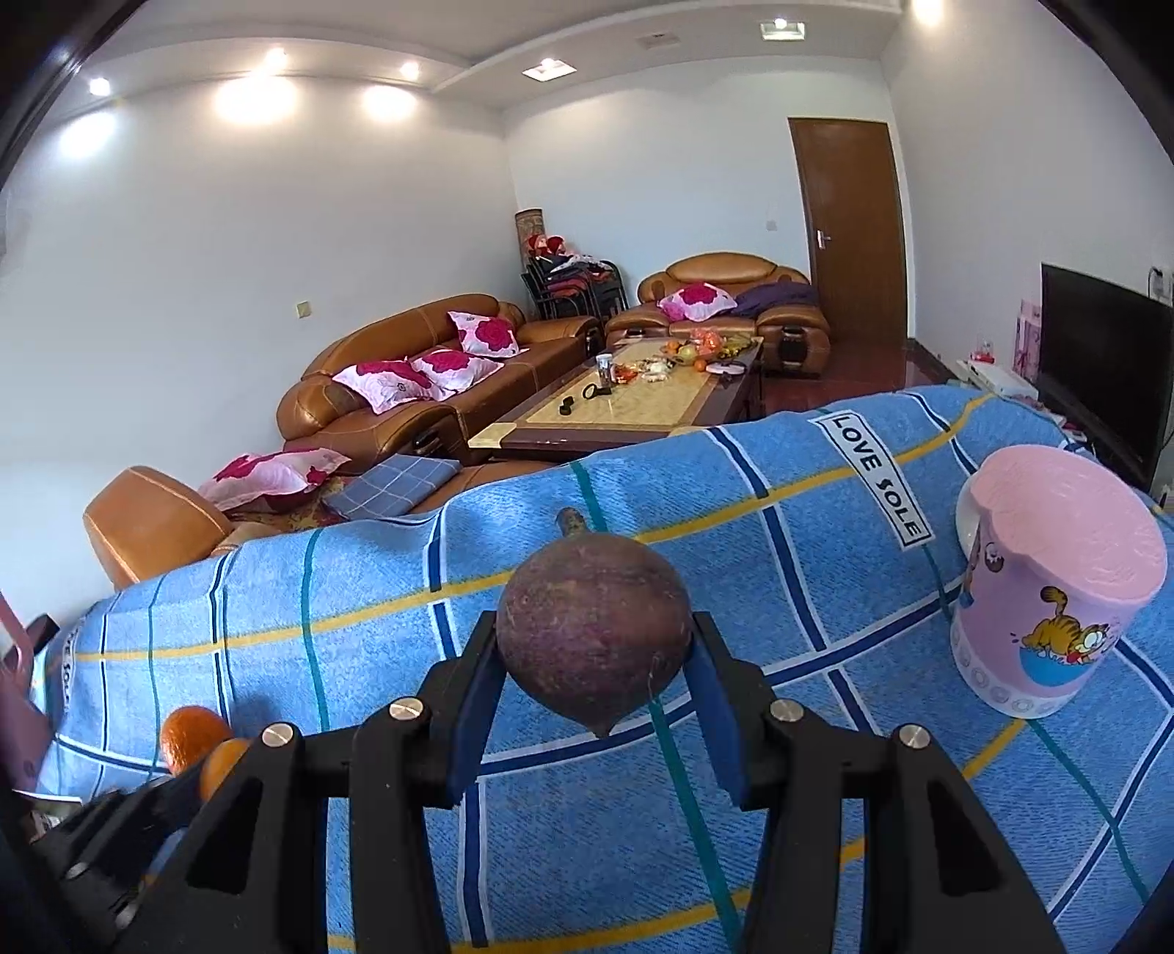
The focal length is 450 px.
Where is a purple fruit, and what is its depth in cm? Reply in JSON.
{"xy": [593, 617], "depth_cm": 9.1}
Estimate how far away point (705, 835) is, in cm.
11.4
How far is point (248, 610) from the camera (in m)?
0.190
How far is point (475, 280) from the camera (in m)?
3.211
